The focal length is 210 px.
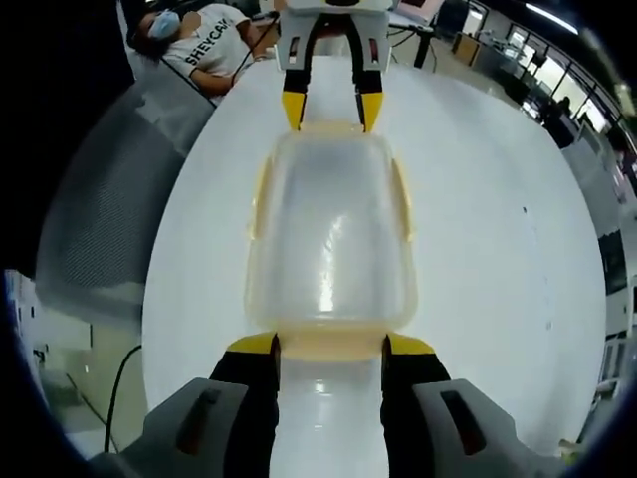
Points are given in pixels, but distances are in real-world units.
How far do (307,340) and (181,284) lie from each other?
0.619ft

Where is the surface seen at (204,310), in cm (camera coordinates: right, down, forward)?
(-13.4, 7.5, 19.7)

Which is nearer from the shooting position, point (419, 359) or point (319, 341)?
point (419, 359)

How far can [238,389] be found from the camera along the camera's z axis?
5.6cm

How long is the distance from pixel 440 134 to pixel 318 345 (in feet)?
1.23

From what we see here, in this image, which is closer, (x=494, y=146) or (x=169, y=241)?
(x=169, y=241)

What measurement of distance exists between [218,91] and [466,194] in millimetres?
807

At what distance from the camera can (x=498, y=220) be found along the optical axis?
0.24 metres

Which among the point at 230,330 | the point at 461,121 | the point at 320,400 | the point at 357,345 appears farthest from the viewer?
the point at 461,121

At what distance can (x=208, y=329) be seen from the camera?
19.0 centimetres

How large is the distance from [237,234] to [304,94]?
6.53 inches

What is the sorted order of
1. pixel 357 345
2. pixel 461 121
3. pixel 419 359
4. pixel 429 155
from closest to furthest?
pixel 419 359 < pixel 357 345 < pixel 429 155 < pixel 461 121

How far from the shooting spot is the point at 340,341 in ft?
0.37

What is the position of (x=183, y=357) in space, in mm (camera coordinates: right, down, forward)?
(-165, 132, 176)

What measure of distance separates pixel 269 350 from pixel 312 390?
0.13m

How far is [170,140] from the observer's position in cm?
26.3

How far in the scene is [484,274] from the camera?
0.21m

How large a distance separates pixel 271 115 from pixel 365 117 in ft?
0.72

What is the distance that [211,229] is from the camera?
23.2 centimetres

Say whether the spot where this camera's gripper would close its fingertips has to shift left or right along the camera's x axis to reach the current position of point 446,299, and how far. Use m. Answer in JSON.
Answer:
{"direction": "right", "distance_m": 0.123}

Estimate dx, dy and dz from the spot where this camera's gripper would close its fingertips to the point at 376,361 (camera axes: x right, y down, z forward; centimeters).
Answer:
(3.9, 6.4, 5.4)

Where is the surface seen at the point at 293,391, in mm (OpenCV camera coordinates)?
(-33, 149, 170)

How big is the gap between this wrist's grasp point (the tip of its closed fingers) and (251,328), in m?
0.11

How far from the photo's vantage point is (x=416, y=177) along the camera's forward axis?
260 millimetres

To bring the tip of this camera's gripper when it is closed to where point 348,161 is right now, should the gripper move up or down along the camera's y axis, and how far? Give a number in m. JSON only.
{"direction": "up", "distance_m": 0.133}

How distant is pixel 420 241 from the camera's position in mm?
227
